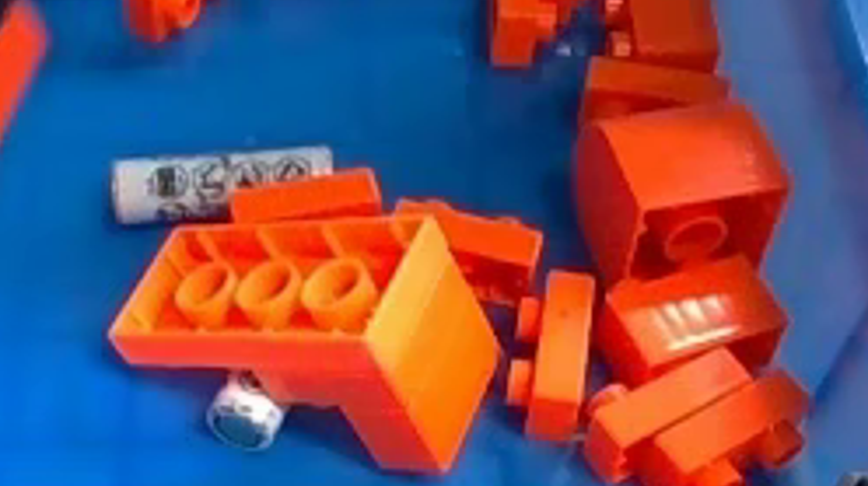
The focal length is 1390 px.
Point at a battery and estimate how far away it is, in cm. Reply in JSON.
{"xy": [218, 180], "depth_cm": 28.7}
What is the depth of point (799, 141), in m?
0.25
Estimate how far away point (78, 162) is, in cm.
30.3
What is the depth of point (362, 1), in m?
0.33
